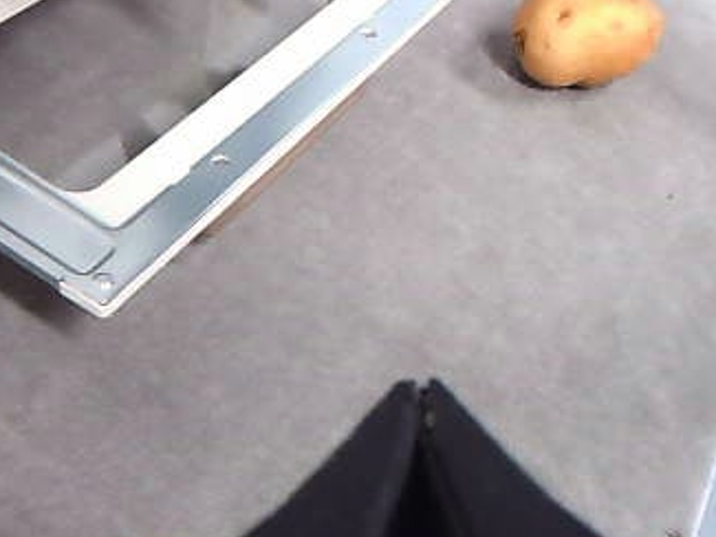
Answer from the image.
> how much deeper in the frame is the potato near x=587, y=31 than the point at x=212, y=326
The camera's distance to the potato near x=587, y=31 is greater than its distance to the point at x=212, y=326 by 12.3 cm.
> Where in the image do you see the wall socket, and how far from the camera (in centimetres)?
I can't see the wall socket here.
